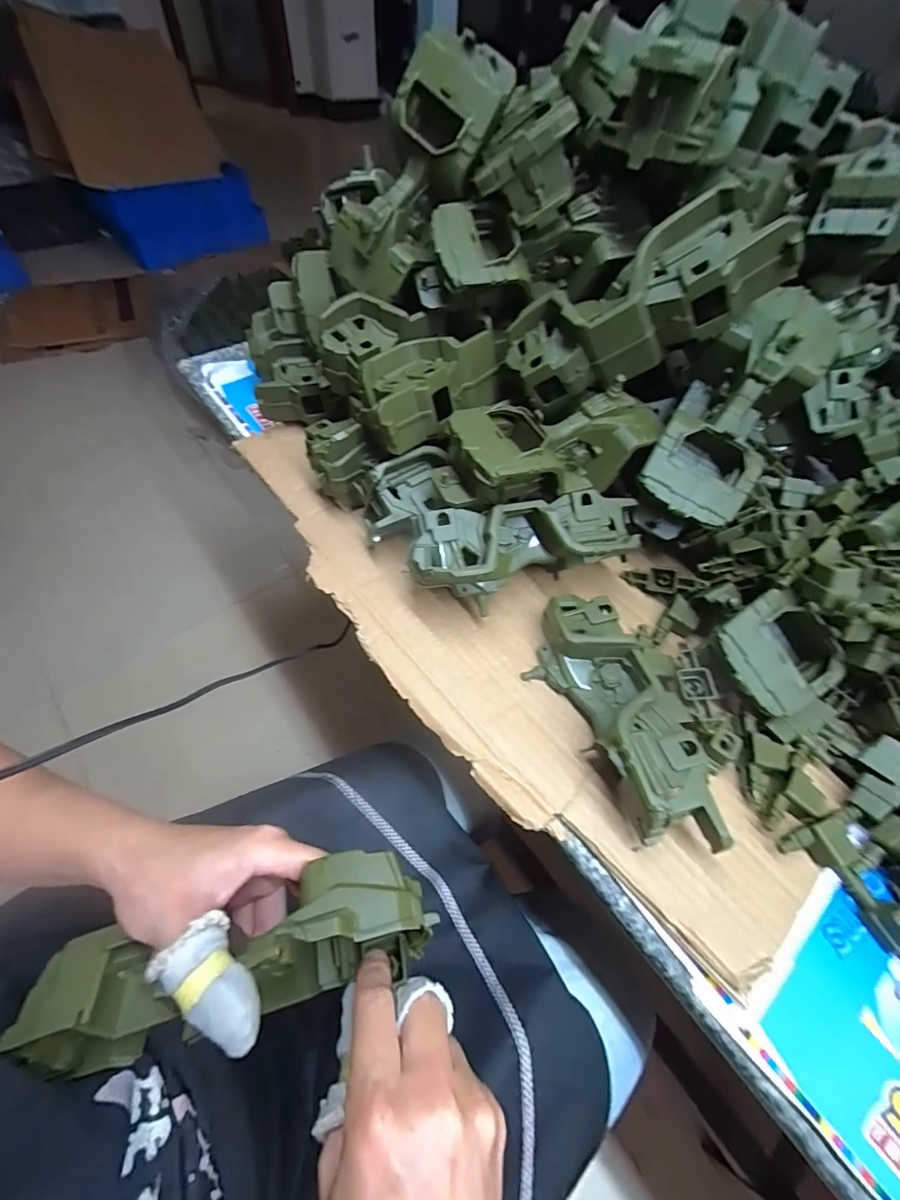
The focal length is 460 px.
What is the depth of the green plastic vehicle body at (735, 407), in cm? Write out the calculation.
Edge pixels: (809, 291), (670, 513)
Physical span ≈ 19.8 cm
Span in the image = √((809 − 670)² + (513 − 291)²) = 262 px
Depth = focal length × physical span ÷ span in the image = 460 × 19.8 ÷ 262 = 34.8 cm
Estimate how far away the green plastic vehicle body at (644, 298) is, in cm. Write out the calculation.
Edge pixels: (525, 395), (802, 219)
Physical span ≈ 23.2 cm
Span in the image = √((802 − 525)² + (395 − 219)²) = 328 px
Depth = focal length × physical span ÷ span in the image = 460 × 23.2 ÷ 328 = 32.5 cm
